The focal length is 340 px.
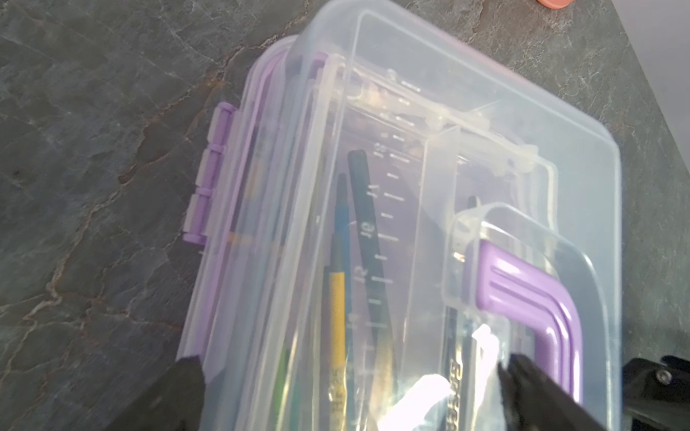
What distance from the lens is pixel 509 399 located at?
0.317 feet

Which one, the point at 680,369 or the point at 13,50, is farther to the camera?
the point at 680,369

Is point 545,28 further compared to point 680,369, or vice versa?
point 545,28

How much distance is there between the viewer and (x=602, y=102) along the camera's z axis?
1.205 ft

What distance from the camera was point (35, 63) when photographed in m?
0.156

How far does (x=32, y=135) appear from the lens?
0.155 metres

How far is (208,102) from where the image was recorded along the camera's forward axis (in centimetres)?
18.9

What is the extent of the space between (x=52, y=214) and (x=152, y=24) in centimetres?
10.2

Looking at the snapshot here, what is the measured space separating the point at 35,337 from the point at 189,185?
0.088 m

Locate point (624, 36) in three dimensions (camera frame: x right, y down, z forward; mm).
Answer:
(337, -203, 400)

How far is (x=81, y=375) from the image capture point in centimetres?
16.2

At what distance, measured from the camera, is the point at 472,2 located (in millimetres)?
285

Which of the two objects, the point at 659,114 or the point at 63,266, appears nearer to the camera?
the point at 63,266

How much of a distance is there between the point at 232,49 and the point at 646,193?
0.460 meters

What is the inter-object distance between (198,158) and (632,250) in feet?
1.420

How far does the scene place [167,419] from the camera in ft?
0.269

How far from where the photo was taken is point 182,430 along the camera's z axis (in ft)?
0.294

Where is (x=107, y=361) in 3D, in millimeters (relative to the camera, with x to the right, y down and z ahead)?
(-111, 63, 166)

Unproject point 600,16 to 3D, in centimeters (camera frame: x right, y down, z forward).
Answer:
(29.5, -21.6, 38.0)

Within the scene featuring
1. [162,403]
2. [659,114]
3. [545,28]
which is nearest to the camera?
[162,403]

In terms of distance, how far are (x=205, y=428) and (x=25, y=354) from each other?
11.1 cm

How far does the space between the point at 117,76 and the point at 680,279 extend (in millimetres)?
581

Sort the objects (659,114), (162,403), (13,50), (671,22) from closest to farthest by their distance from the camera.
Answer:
(162,403) < (13,50) < (671,22) < (659,114)
